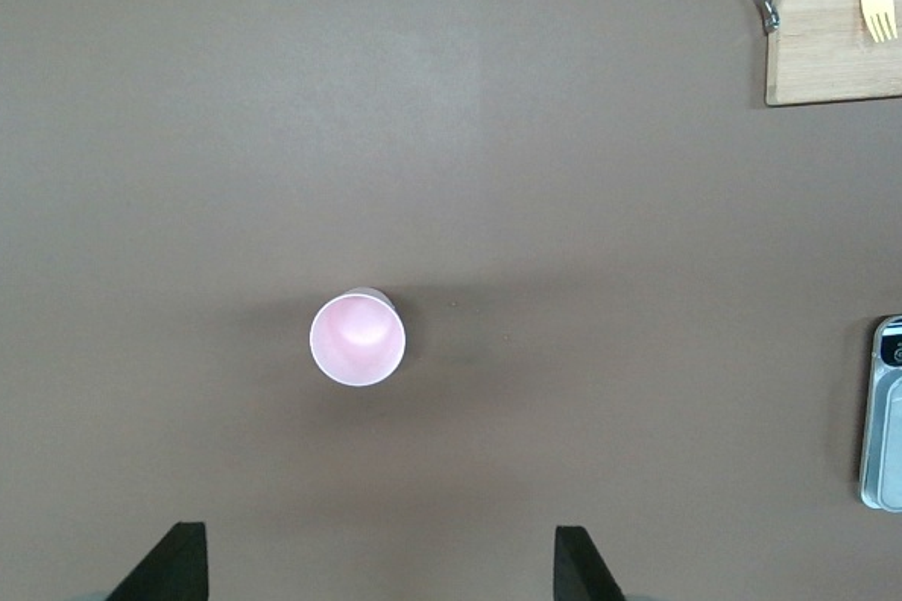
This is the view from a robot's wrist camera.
Operator: What two moves in the plane normal to the approach direction would put the TCP in line with the pink cup? No need to be exact. Spell it out.
Robot: left five centimetres, up one centimetre
Operator: How far forward must the end effector still travel before its fingertips draw level with the pink cup? No need to be exact. Spell it out.
Robot: thirty-eight centimetres
